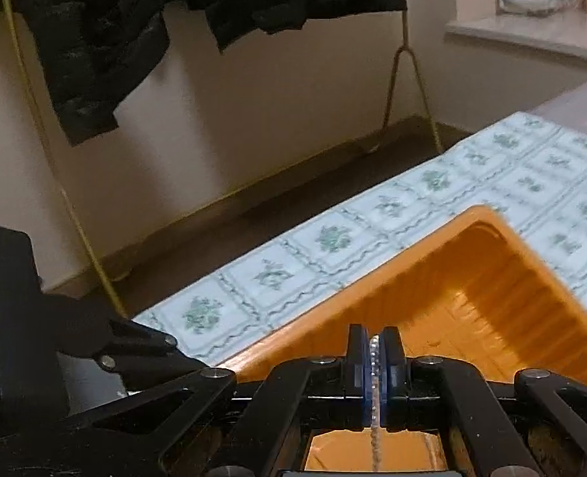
Looking through the camera, the point at x=586, y=72 is about 119.3 centimetres away.
The point at x=239, y=436 lies at roughly 6.9 centimetres from the camera.
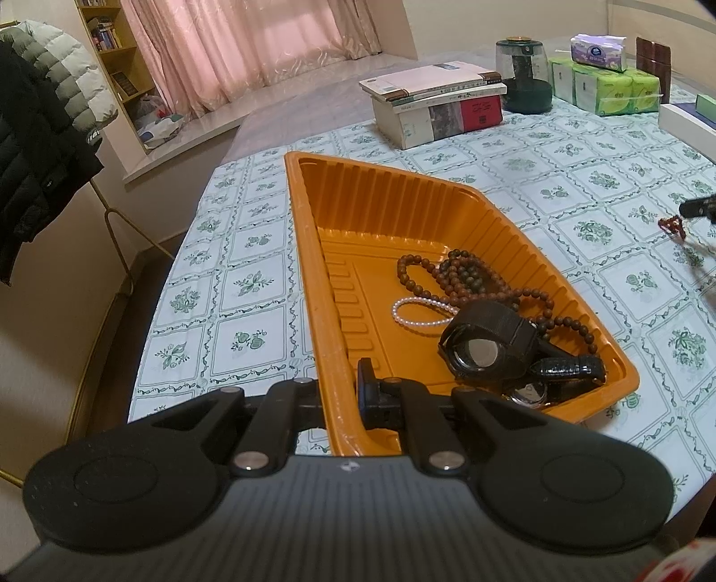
Looking through the camera, the point at x=139, y=97 is about 150.3 centimetres away.
The point at x=177, y=398 lies at roughly 28.2 centimetres from the camera.
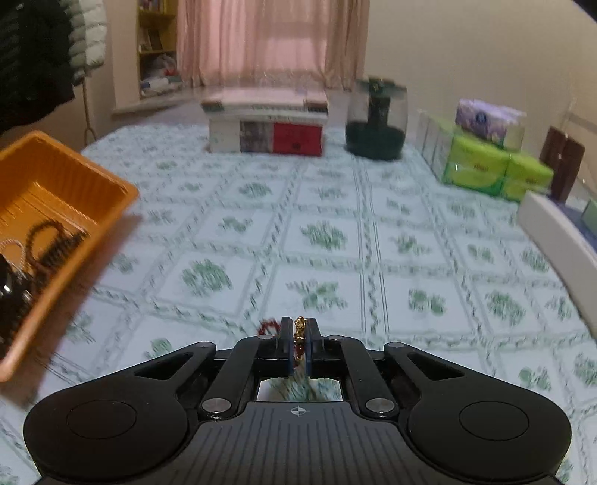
Looking through the camera, the point at x=388, y=470 is about 3.7 centimetres away.
The point at x=198, y=83 lies at roughly 171.2 centimetres from the camera.
